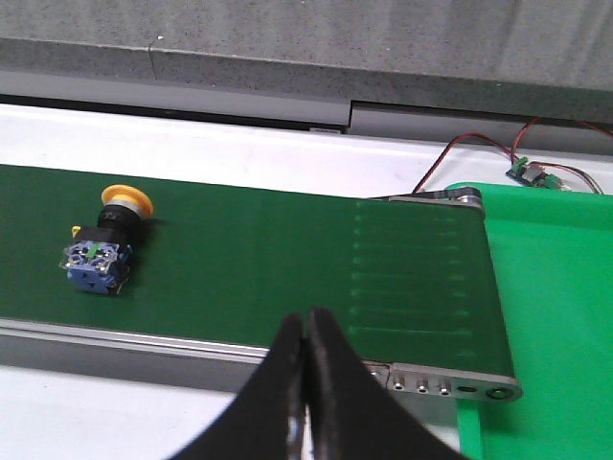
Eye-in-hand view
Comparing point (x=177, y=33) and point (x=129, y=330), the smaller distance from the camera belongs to point (x=129, y=330).
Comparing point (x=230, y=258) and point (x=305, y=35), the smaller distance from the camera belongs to point (x=230, y=258).
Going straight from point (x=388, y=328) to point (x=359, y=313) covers 2 centimeters.
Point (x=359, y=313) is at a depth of 32 centimeters.
